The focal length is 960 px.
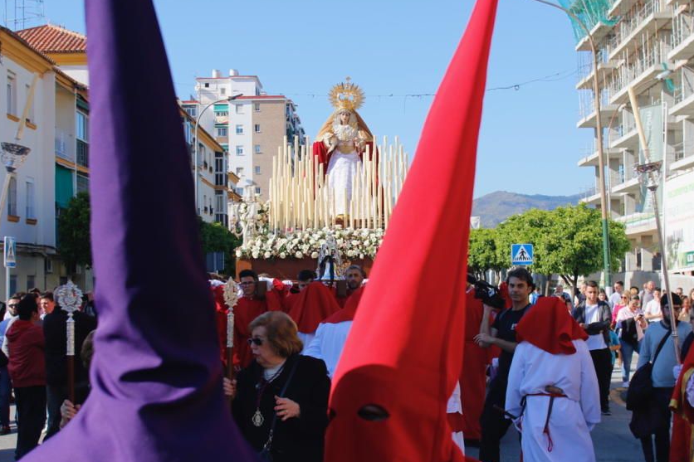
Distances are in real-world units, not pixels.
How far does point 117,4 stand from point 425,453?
0.99 meters

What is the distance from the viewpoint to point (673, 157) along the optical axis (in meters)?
52.8

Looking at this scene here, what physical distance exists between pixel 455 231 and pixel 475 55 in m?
0.36

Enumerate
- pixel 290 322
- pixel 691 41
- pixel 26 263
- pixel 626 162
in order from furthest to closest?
pixel 626 162 > pixel 691 41 > pixel 26 263 > pixel 290 322

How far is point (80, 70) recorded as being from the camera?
1691 inches

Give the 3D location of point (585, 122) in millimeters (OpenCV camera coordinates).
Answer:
(17133, -7805, 69141)

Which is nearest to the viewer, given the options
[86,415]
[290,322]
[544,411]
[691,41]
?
[86,415]

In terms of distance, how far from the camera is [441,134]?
187cm

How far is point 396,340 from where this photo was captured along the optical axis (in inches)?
69.7

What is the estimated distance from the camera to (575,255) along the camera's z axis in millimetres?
41943

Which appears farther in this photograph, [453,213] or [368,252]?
[368,252]

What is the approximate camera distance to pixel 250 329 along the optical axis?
5.27 m

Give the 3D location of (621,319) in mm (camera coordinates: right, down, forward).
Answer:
(5058, 1638, 17728)

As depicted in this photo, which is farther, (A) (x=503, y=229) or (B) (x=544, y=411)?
(A) (x=503, y=229)

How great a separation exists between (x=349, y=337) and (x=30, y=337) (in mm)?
8269

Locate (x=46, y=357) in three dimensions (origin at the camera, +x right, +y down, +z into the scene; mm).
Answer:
(-2446, 1035, 7813)

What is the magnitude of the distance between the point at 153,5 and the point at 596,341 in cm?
1192

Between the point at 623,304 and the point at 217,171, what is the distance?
195 feet

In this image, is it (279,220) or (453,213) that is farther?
(279,220)

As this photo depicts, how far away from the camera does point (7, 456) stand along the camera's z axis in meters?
10.4

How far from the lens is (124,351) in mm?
1660

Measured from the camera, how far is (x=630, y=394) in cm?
880

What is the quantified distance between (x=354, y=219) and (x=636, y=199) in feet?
151
